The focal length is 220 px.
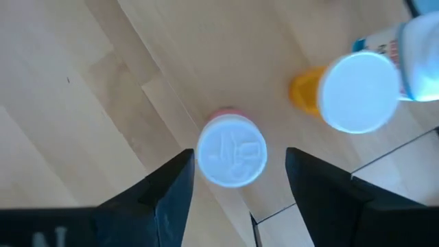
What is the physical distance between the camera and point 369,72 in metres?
0.12

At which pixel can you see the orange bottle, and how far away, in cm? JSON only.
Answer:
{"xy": [353, 92], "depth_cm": 12.0}

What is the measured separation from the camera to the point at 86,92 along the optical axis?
222 mm

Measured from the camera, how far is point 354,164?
20.2 centimetres

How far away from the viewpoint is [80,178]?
0.762ft

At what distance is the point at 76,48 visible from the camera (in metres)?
0.22

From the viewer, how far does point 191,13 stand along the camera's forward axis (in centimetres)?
17.4

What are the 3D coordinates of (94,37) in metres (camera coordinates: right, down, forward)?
(-0.121, -0.084, 0.216)

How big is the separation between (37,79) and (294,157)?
0.846ft

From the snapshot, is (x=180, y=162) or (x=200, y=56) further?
(x=200, y=56)

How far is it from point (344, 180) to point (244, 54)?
0.439ft

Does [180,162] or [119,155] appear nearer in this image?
[180,162]

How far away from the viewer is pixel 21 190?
0.23 meters

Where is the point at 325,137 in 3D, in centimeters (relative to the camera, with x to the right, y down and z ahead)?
(9.6, 1.3, 19.4)

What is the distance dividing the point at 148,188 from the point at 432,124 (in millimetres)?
246

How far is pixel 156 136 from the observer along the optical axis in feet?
0.74

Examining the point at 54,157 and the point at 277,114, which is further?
the point at 54,157

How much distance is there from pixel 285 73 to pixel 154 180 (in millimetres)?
149
